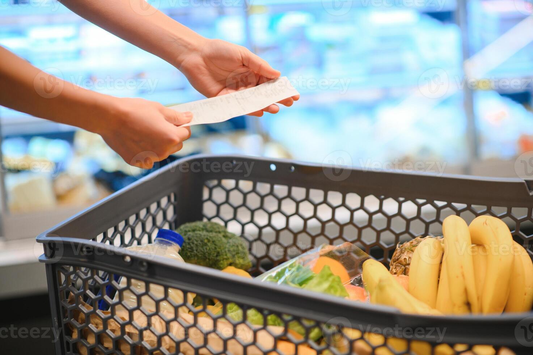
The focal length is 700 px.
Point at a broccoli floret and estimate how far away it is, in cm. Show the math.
Pixel: (212, 246)
Edges: (176, 230), (249, 259)
Apparent size = sqrt((249 - 176)^2 + (259 - 230)^2) = 79 px
True size ≈ 12.7 cm
Depth = focal length * true size / apparent size = 700 * 12.7 / 79 = 112.5 cm
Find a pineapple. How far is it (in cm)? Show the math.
Pixel: (404, 256)
Edges: (391, 273), (420, 236)
Apparent size = sqrt((420 - 391)^2 + (273 - 236)^2) = 47 px
True size ≈ 7.3 cm
Depth = focal length * true size / apparent size = 700 * 7.3 / 47 = 108.7 cm
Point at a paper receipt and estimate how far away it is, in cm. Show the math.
Pixel: (237, 102)
Edges: (169, 107), (296, 89)
Apparent size = sqrt((296 - 169)^2 + (107 - 89)^2) = 128 px
True size ≈ 19.3 cm
Depth = focal length * true size / apparent size = 700 * 19.3 / 128 = 105.5 cm
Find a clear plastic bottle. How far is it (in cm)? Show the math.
Pixel: (159, 249)
Edges: (144, 308), (171, 230)
Apparent size = sqrt((171 - 144)^2 + (308 - 230)^2) = 83 px
True size ≈ 12.1 cm
Depth = focal length * true size / apparent size = 700 * 12.1 / 83 = 102.0 cm
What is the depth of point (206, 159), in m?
1.18
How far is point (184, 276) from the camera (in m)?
0.81
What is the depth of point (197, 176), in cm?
118.4
